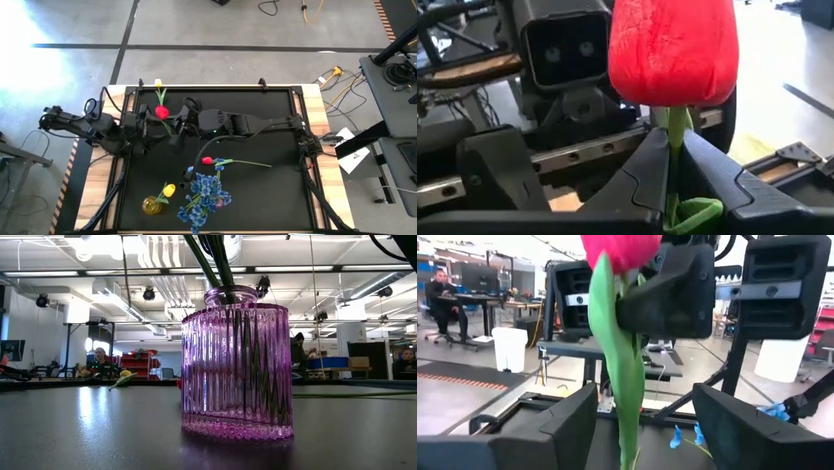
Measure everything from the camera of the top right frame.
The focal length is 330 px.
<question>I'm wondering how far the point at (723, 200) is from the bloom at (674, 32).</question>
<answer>The straight-line distance between the bloom at (674, 32) and the point at (723, 200) is 4.2 centimetres.</answer>
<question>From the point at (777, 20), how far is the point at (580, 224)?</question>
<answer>The point at (580, 224) lies at a distance from the point at (777, 20) of about 394.8 centimetres.</answer>
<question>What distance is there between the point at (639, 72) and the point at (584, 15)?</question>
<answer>Taking depth into account, the point at (639, 72) and the point at (584, 15) are 9.1 centimetres apart.</answer>
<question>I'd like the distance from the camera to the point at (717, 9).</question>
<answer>The distance from the camera to the point at (717, 9) is 8.1 centimetres.</answer>
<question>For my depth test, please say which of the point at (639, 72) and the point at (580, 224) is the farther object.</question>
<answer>Checking the point at (639, 72) against the point at (580, 224), the farther from the camera turns out to be the point at (639, 72).</answer>
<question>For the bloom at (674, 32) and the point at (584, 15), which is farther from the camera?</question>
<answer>Between the bloom at (674, 32) and the point at (584, 15), the object deeper in the scene is the point at (584, 15).</answer>
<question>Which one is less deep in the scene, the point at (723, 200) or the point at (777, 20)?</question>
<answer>Comparing the point at (723, 200) with the point at (777, 20), the nearer to the camera is the point at (723, 200).</answer>
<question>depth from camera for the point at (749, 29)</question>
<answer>Looking through the camera, the point at (749, 29) is about 336.2 centimetres away.</answer>
